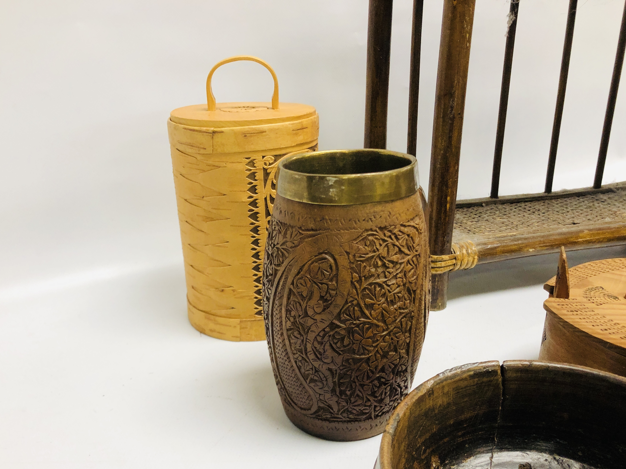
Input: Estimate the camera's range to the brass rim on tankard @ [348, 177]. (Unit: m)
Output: The brass rim on tankard @ [348, 177] is at a depth of 0.470 meters.
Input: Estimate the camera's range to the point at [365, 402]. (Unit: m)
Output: The point at [365, 402] is at a depth of 0.517 meters.
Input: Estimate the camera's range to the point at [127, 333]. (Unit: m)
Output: The point at [127, 333] is at a depth of 0.693 meters.
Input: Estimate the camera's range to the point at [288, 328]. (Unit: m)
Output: The point at [288, 328] is at a depth of 0.502 meters.
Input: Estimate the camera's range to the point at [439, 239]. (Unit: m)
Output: The point at [439, 239] is at a depth of 0.672 meters.
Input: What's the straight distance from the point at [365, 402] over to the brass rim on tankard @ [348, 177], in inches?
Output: The direct distance between the point at [365, 402] and the brass rim on tankard @ [348, 177] works out to 5.8 inches.
